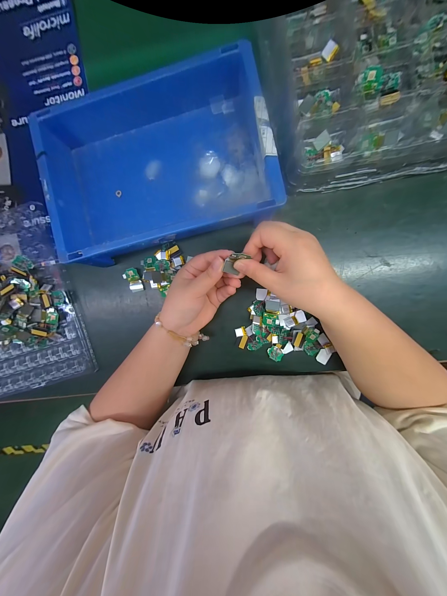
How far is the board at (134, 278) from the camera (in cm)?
32.8
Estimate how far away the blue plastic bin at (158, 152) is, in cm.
28.9
